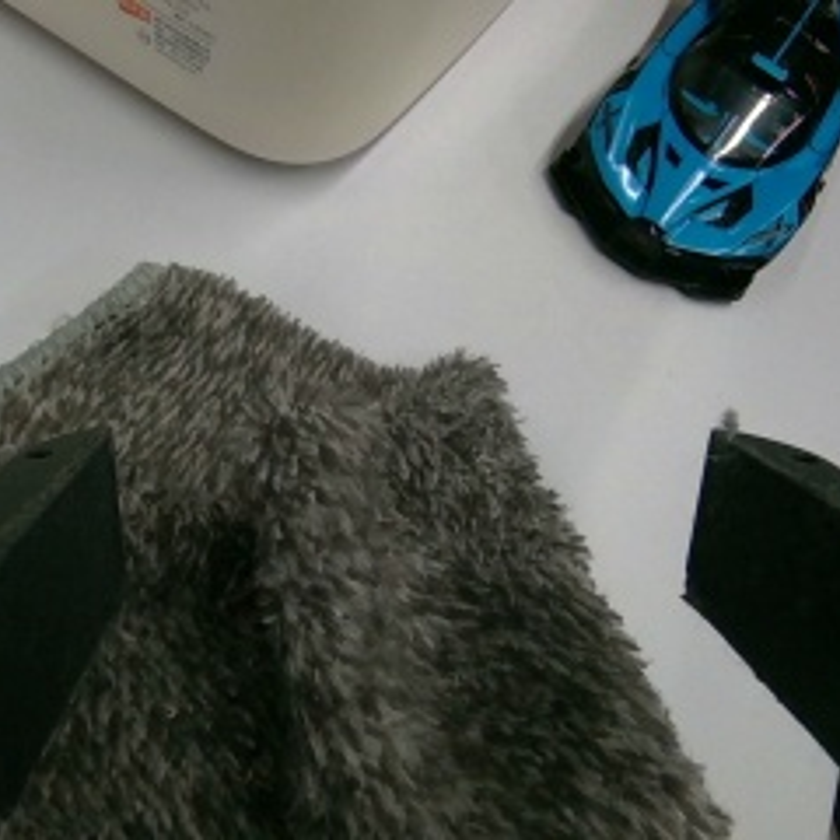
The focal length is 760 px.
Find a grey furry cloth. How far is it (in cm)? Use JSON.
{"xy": [369, 673], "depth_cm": 9.3}
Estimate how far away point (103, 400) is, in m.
0.15
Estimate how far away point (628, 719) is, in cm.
10.9
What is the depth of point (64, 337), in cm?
15.0
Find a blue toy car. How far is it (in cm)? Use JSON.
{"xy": [687, 176], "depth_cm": 21.1}
